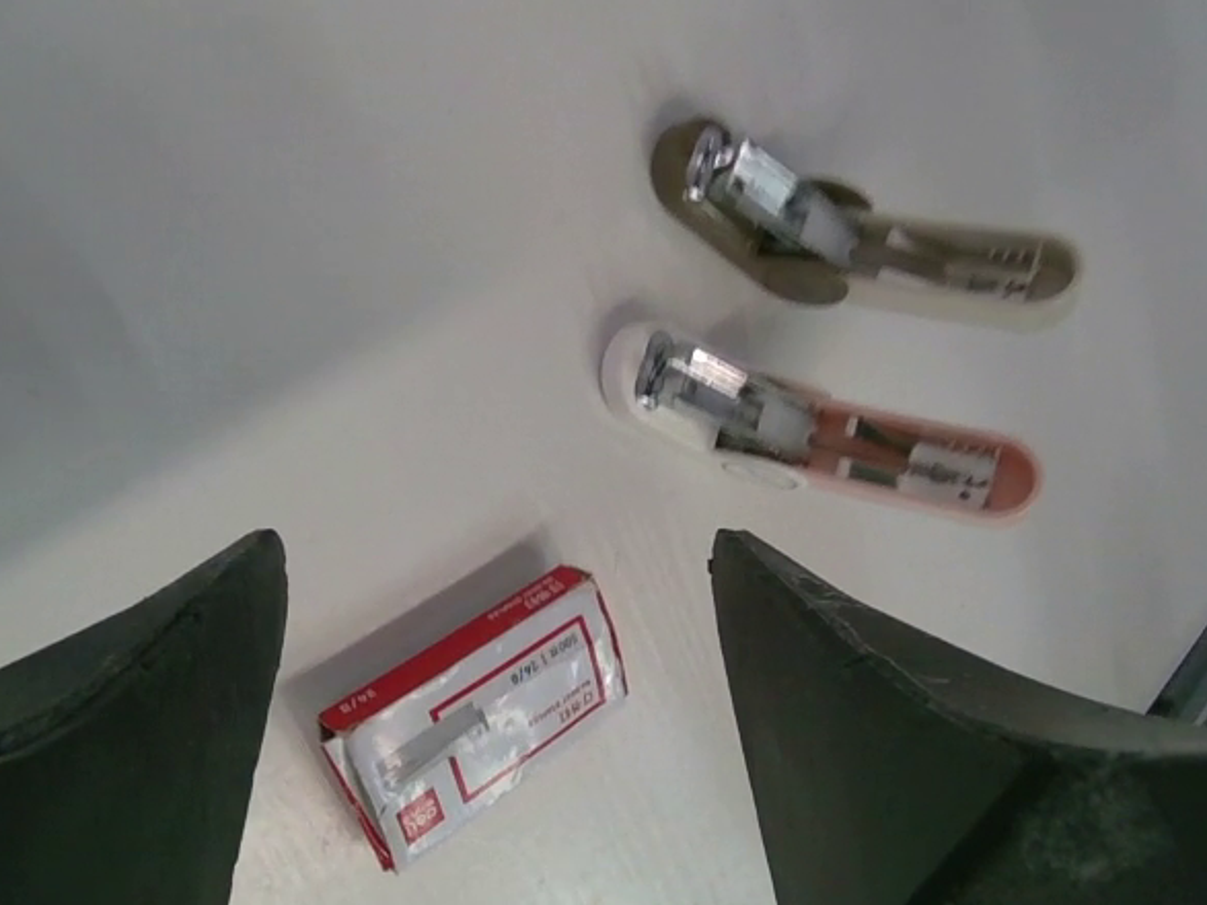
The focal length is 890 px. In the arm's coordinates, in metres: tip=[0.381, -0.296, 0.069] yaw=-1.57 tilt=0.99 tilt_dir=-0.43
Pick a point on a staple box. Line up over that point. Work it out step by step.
Staple box: pixel (476, 712)
Spot straight below the gripper: (369, 523)
Gap right in the image ≈ 0.020 m
Gap up in the image ≈ -0.042 m
Image right, in the arm's axes = (cos(yaw), sin(yaw)) = (cos(-1.57), sin(-1.57)) = (0.001, -1.000)
Image up, in the arm's axes = (-sin(yaw), cos(yaw)) = (1.000, 0.001)
Move = gap right * image right + gap up * image up = 0.020 * (0.001, -1.000) + (-0.042) * (1.000, 0.001) = (-0.042, -0.020) m
Target = tip + move = (0.381, -0.296) + (-0.042, -0.020) = (0.339, -0.316) m
Distance to move = sqrt((-0.042)^2 + (-0.020)^2) = 0.047 m
Lined up before the move (within 0.02 m)? 0.047 >= 0.02, so no
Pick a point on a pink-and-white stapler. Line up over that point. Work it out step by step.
Pink-and-white stapler: pixel (825, 424)
Spot straight below the gripper: (369, 523)
Gap right in the image ≈ 0.119 m
Gap up in the image ≈ 0.022 m
Image right, in the arm's axes = (cos(yaw), sin(yaw)) = (cos(-1.57), sin(-1.57)) = (0.001, -1.000)
Image up, in the arm's axes = (-sin(yaw), cos(yaw)) = (1.000, 0.001)
Move = gap right * image right + gap up * image up = 0.119 * (0.001, -1.000) + 0.022 * (1.000, 0.001) = (0.022, -0.119) m
Target = tip + move = (0.381, -0.296) + (0.022, -0.119) = (0.403, -0.415) m
Distance to move = sqrt(0.022^2 + (-0.119)^2) = 0.121 m
Lined up before the move (within 0.02 m)? 0.121 >= 0.02, so no
